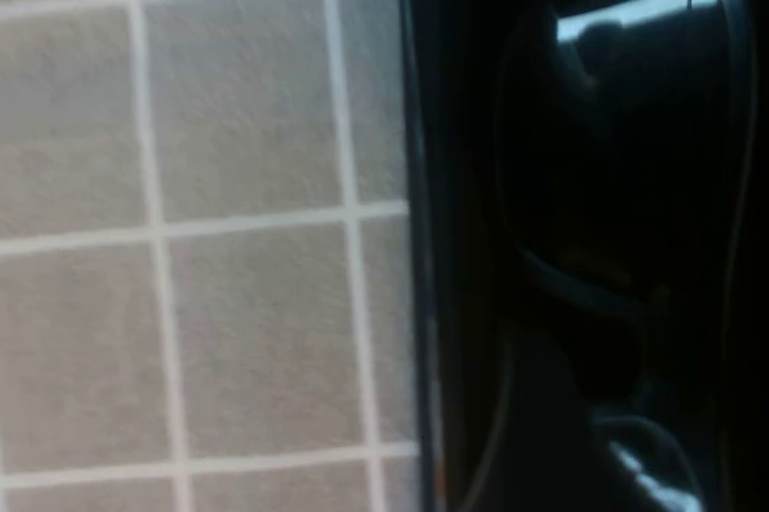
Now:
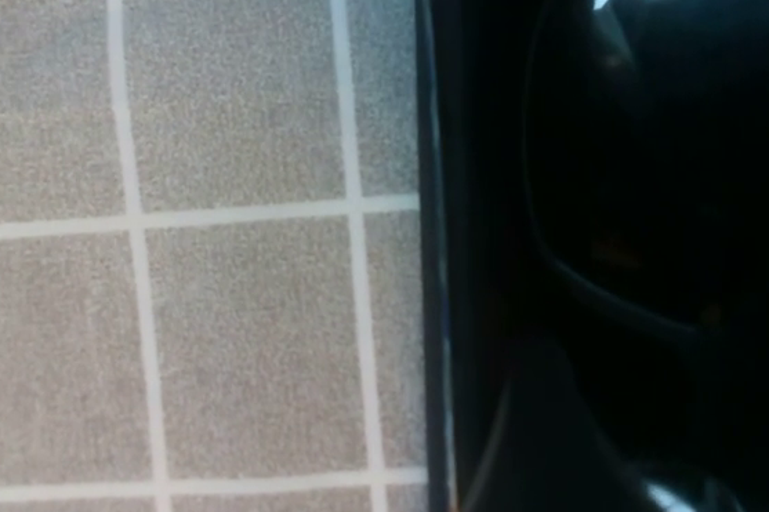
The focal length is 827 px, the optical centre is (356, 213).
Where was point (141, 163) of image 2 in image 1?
[163, 180]
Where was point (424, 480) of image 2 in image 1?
[415, 453]
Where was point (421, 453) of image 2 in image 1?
[412, 429]
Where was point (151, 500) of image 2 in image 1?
[171, 478]
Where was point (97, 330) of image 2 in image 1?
[124, 328]
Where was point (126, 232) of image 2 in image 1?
[149, 241]
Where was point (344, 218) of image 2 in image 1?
[342, 223]
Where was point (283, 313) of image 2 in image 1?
[289, 309]
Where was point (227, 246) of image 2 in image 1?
[238, 251]
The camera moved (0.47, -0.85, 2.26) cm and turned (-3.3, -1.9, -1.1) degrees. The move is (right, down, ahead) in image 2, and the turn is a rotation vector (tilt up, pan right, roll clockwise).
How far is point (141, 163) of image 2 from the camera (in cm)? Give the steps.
Match in image 1: (163, 180)
Lens distortion: small
Without the rotation = (163, 180) rotated by (3.3, 1.9, 1.1) degrees = (192, 129)
Disparity in x = 192 − 141 = 51 px
Pixels from centre = 192 − 356 = -164 px
Depth = (focal length × move right − pixels from centre × move ahead) / disparity = (827 × 0.47 − (-164) × 2.26) / 51 = (388.69 − (-370.64)) / 51 = 759.33 / 51 = 14.9 cm
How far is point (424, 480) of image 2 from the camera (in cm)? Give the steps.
Match in image 1: (415, 453)
Lens distortion: small
Without the rotation = (415, 453) rotated by (3.3, 1.9, 1.1) degrees = (437, 404)
Disparity in y = 404 − 480 = -76 px
Pixels from centre = 404 − 213 = 191 px
Depth = (focal length × move down − pixels from centre × move ahead) / disparity = (827 × (-0.85) − 191 × 2.26) / (-76) = (-702.95 − 431.66) / (-76) = -1134.61 / (-76) = 14.9 cm
